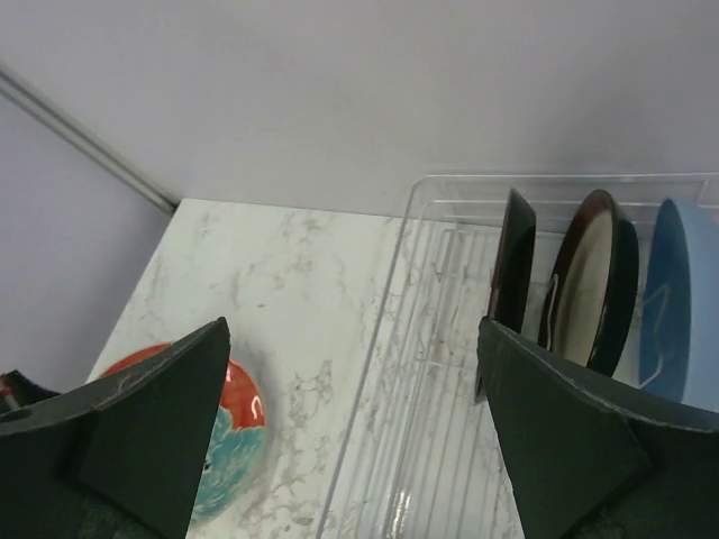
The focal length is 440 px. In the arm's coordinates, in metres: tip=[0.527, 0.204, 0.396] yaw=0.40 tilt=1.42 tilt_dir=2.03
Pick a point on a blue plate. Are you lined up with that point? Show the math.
Blue plate: at (690, 257)
Going straight down, the gripper lands at: (493, 464)
Gap right in the picture ~ 0.161 m
Gap up in the picture ~ 0.086 m
Picture right, in the arm's axes = (cos(yaw), sin(yaw)) = (cos(0.40), sin(0.40)) = (0.921, 0.389)
Picture up, in the arm's axes = (-sin(yaw), cos(yaw)) = (-0.389, 0.921)
Move = gap right * picture right + gap up * picture up = 0.161 * (0.921, 0.389) + 0.086 * (-0.389, 0.921) = (0.115, 0.142) m
Goal = tip + move = (0.527, 0.204) + (0.115, 0.142) = (0.642, 0.346) m
Distance to move = sqrt(0.115**2 + 0.142**2) = 0.183 m
Lined up (within 0.02 m)? 0.183 >= 0.02, so no
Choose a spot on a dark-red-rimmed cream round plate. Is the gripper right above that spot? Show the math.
Dark-red-rimmed cream round plate: at (604, 308)
Going straight down, the gripper lands at: (493, 464)
Gap right in the picture ~ 0.108 m
Gap up in the picture ~ 0.066 m
Picture right, in the arm's axes = (cos(yaw), sin(yaw)) = (cos(0.40), sin(0.40)) = (0.921, 0.389)
Picture up, in the arm's axes = (-sin(yaw), cos(yaw)) = (-0.389, 0.921)
Move = gap right * picture right + gap up * picture up = 0.108 * (0.921, 0.389) + 0.066 * (-0.389, 0.921) = (0.074, 0.103) m
Goal = tip + move = (0.527, 0.204) + (0.074, 0.103) = (0.601, 0.307) m
Distance to move = sqrt(0.074**2 + 0.103**2) = 0.127 m
Lined up (within 0.02 m)? 0.127 >= 0.02, so no
